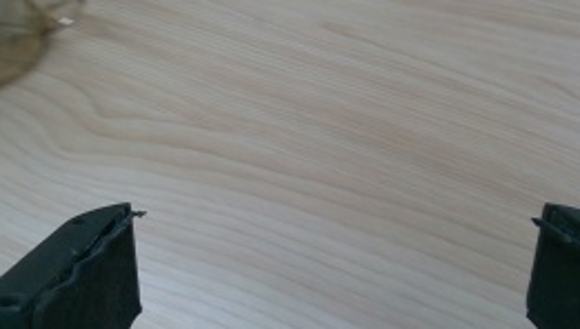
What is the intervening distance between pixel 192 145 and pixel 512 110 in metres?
0.150

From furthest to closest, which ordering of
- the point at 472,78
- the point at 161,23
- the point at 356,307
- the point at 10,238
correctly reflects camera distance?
the point at 161,23
the point at 472,78
the point at 10,238
the point at 356,307

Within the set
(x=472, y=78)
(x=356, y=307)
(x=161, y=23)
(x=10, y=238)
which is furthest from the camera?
(x=161, y=23)

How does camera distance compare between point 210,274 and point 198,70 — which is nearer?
point 210,274

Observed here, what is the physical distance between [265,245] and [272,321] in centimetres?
3.1

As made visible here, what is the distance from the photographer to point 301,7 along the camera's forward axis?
28.4 centimetres

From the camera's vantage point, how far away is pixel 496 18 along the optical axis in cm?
26.9

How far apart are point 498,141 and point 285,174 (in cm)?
9.6

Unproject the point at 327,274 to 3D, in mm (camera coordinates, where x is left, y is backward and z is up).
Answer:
(-14, -180, -42)

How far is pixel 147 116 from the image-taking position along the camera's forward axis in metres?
0.236

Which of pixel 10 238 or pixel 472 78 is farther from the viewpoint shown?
pixel 472 78

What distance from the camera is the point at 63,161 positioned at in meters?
0.221

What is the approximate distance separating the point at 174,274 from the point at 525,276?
5.18 inches

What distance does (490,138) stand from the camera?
0.217 metres

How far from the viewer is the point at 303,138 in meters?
0.222

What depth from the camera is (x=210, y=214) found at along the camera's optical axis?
7.83 inches

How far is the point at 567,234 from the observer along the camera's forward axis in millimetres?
84

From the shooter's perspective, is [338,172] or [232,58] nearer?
[338,172]

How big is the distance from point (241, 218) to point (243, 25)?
12.8 centimetres

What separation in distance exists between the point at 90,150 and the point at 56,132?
2.3 cm

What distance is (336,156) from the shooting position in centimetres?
21.4

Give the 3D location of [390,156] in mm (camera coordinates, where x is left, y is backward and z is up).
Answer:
(-44, -213, 3)

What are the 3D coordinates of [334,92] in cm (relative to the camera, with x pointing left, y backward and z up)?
(-2.2, -24.0, 3.5)
